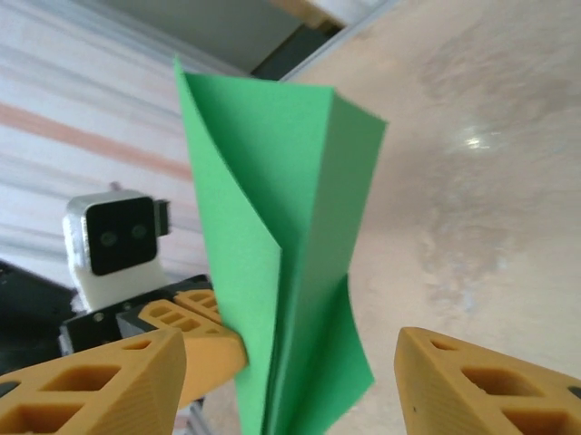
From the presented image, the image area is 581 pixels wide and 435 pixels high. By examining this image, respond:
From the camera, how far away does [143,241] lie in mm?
210

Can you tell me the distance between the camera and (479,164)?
0.325 m

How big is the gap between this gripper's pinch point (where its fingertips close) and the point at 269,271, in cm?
4.7

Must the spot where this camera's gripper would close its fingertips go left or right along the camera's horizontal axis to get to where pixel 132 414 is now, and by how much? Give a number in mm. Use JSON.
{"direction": "left", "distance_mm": 30}

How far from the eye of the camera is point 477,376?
72 millimetres

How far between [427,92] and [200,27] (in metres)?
0.697

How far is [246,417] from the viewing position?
0.166 meters

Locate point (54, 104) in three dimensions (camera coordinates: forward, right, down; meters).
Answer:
(0.663, -0.437, -0.207)

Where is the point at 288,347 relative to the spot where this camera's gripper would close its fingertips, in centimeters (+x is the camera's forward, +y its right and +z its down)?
(5.1, -0.1, 2.0)

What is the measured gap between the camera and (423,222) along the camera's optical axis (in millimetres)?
363

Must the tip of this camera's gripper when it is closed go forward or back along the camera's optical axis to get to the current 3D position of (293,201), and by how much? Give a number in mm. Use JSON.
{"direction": "forward", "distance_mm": 41}

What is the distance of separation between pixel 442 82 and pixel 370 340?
29.1cm

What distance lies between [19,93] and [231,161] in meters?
0.703

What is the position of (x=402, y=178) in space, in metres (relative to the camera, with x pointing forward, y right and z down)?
(0.405, 0.130, -0.042)

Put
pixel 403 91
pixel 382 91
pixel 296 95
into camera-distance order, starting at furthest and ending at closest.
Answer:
pixel 382 91 → pixel 403 91 → pixel 296 95

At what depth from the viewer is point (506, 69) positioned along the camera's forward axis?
1.072 ft

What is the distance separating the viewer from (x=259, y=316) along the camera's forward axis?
0.485ft

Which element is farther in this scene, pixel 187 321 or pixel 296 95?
pixel 187 321

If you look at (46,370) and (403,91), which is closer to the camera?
(46,370)

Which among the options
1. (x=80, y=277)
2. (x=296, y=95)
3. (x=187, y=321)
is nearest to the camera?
(x=296, y=95)

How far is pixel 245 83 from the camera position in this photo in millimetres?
138

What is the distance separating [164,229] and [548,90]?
317 mm

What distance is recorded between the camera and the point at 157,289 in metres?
0.217

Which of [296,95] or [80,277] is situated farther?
[80,277]

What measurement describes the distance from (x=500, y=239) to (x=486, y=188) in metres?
0.049

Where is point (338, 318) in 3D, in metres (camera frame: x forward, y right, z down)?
(0.162, 0.023, 0.047)

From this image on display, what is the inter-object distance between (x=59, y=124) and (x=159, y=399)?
2.432 ft
